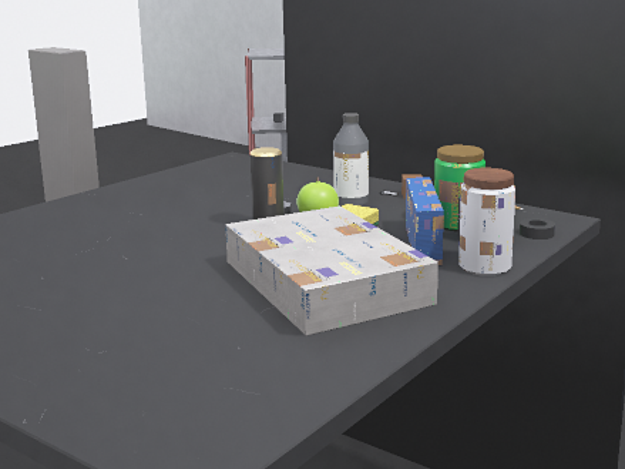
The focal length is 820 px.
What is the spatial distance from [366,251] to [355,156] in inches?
16.36

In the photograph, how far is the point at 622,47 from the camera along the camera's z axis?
4.971ft

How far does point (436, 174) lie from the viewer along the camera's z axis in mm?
1369

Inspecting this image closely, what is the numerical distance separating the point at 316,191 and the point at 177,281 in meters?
0.32

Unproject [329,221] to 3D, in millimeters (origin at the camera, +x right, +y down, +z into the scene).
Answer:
(26, -20, 1244)

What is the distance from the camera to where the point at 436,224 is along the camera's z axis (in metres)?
1.21

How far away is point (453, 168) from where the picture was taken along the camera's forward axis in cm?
133.5

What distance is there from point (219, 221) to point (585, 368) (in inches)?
34.39

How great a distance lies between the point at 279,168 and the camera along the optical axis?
137.5 centimetres

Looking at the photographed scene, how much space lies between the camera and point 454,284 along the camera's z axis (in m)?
1.16

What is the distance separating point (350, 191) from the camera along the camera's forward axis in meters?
1.52

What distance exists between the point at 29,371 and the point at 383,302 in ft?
1.39

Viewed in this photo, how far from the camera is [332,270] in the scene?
1056mm

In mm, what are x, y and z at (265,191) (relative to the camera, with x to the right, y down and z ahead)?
(-78, -72, 1375)

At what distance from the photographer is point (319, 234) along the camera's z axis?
46.80 inches

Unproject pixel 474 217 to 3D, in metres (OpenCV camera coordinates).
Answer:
(0.232, -0.024, 1.156)
